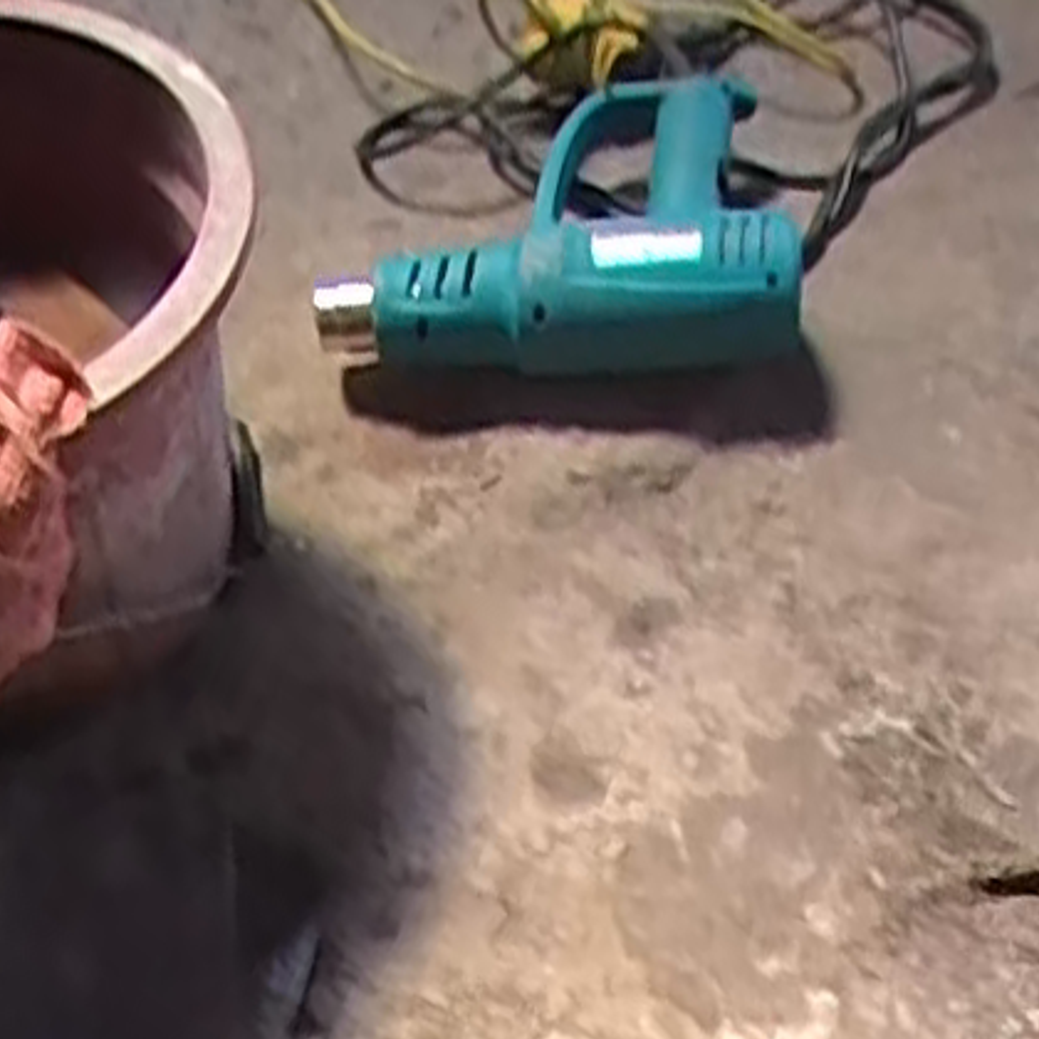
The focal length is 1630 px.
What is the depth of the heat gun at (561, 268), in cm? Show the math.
Edge pixels: (313, 289), (802, 246)
Real size ≈ 26.8 cm
Apparent size = √((802 − 313)² + (289 − 246)²) = 491 px
Distance = focal length × real size / apparent size = 1630 × 26.8 / 491 = 89.0 cm
